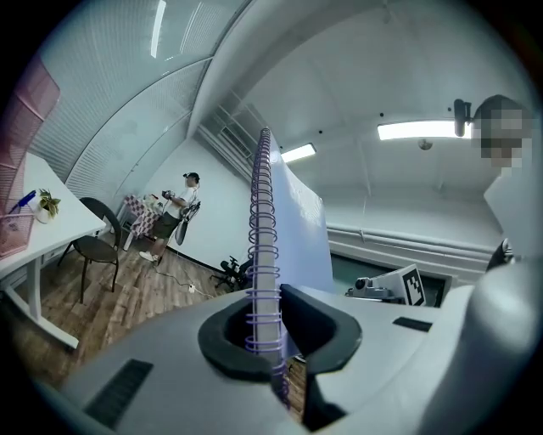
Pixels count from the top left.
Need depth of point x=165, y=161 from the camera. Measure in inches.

approx. 86.2 in

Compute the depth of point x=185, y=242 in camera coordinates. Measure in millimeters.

approx. 2678 mm

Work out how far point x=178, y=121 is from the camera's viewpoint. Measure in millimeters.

approx. 1424 mm

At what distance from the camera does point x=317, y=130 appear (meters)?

approx. 2.068 m

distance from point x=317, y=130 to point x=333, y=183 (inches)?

approx. 49.6 in

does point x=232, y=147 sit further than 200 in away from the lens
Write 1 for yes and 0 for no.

0

